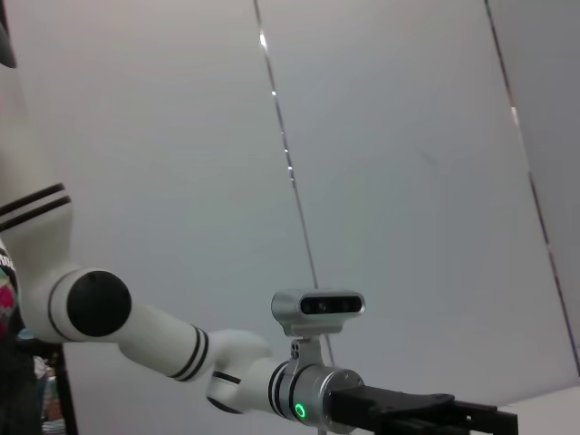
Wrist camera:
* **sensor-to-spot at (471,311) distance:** 912 mm
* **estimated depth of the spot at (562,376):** 929 mm
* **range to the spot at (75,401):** 798 mm
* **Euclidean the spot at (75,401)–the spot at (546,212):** 794 mm
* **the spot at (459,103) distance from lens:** 925 mm
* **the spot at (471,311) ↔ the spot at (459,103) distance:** 346 mm
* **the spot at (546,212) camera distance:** 923 mm
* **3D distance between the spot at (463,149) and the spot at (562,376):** 416 mm
